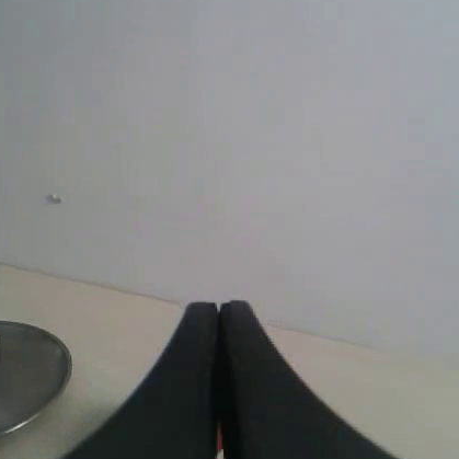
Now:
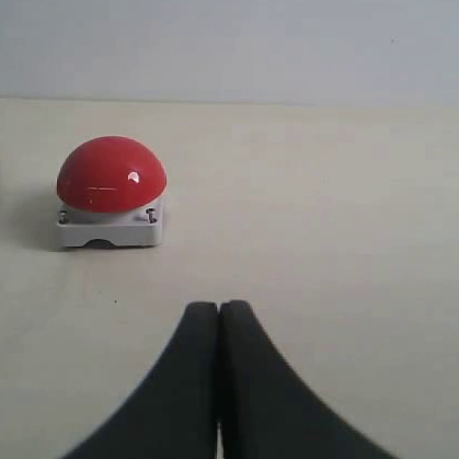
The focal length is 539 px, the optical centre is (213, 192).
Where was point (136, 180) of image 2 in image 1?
hidden
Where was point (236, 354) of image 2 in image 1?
on the gripper
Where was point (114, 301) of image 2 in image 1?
out of view
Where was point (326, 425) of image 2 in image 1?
on the gripper
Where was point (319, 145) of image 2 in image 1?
[381, 400]
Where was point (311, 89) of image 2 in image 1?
[377, 332]
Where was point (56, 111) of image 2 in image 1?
[132, 307]
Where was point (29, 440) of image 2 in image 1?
out of view
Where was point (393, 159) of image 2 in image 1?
[457, 435]
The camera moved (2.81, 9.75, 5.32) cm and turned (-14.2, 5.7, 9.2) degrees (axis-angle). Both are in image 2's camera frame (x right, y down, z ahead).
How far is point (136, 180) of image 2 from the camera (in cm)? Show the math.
Same point in image 1: hidden, so can't triangulate
Depth ~ 41.2 cm
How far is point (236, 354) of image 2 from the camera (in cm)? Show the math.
Same point in image 1: it moves with the camera, so can't triangulate
Depth ~ 9.2 cm
